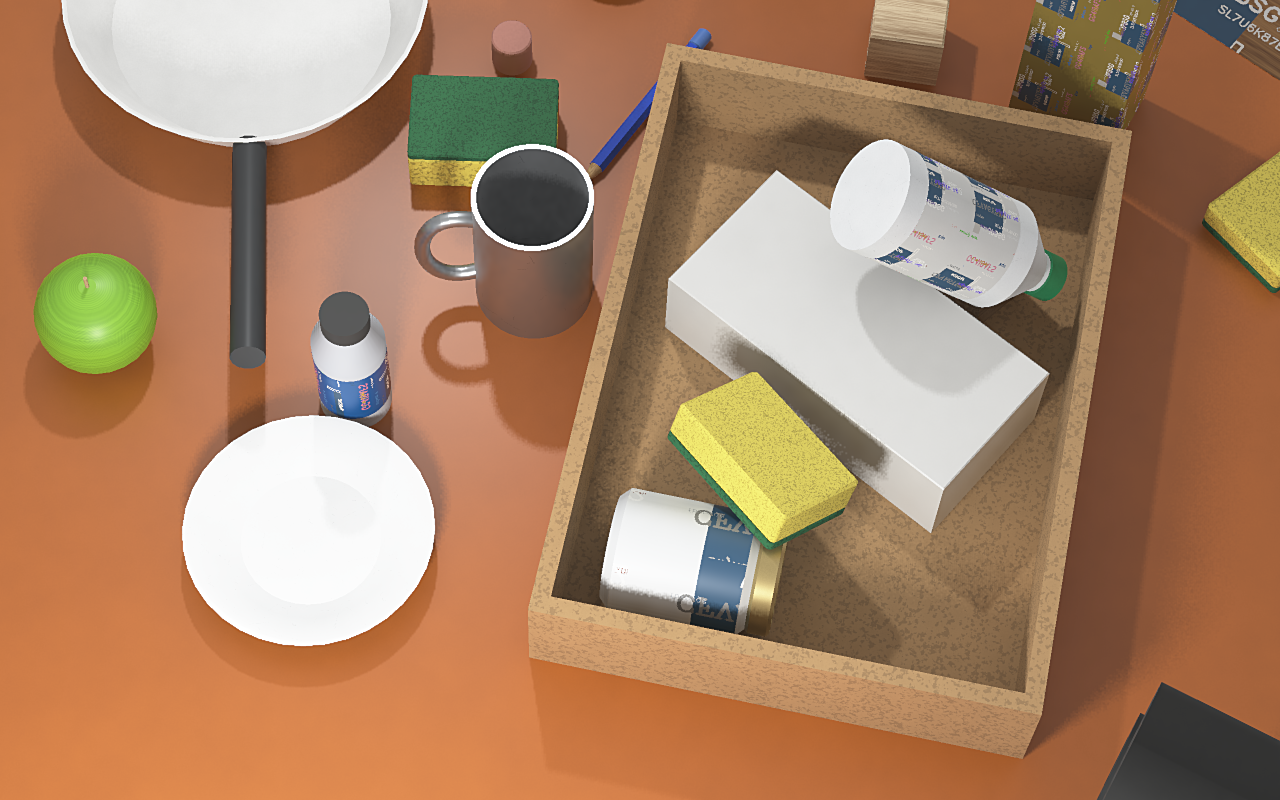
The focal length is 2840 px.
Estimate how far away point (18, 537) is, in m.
1.73
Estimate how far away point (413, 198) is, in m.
1.85
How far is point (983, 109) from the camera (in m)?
1.80
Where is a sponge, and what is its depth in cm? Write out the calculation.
Position in the image: (762, 460)
Edges: (703, 394), (821, 524)
Size in pixels = √((821 − 703)² + (524 − 394)²) = 176 px
Physical size ≈ 10.4 cm
Distance from the camera = focal length × physical size ÷ size in pixels = 2840 × 10.4 ÷ 176 = 167.8 cm
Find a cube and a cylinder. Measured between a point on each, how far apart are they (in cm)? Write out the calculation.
Cube: pixel (907, 40), depth ≈ 185.4 cm
Cylinder: pixel (511, 47), depth ≈ 186.8 cm
Offset in the image plane ≈ 25.9 cm
Depth offset = 186.8 − 185.4 = 1.4 cm
Total distance = √(offset in the image plane² + depth offset²) = √(25.9² + 1.4²) = 25.9 cm
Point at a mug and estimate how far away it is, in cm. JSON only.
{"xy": [524, 214], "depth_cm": 180.4}
